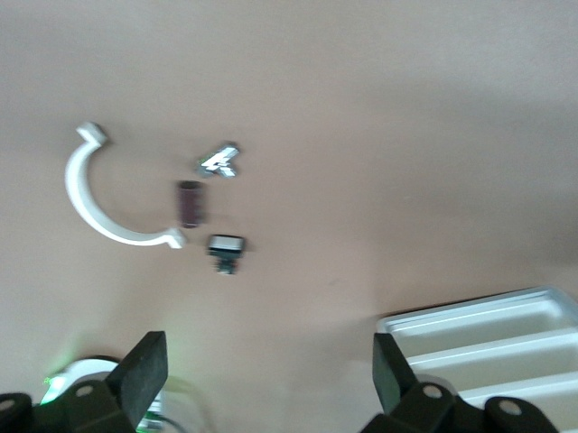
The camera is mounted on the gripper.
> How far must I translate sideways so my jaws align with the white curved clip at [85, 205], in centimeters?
left: 27.6
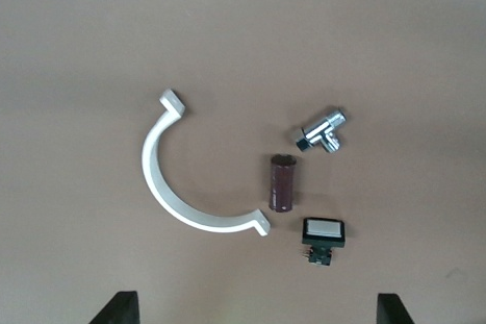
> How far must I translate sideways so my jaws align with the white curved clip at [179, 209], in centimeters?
left: 11.5
